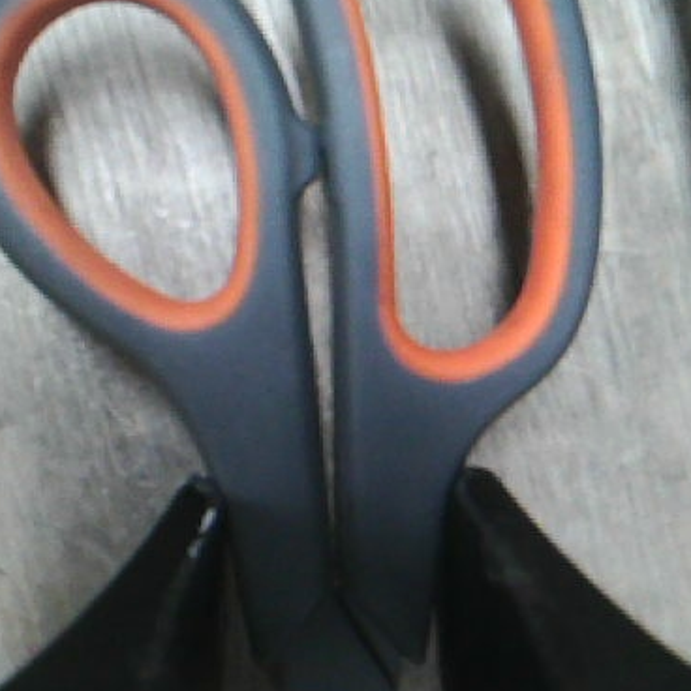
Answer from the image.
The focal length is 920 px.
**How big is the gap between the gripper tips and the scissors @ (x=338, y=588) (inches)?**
0.3

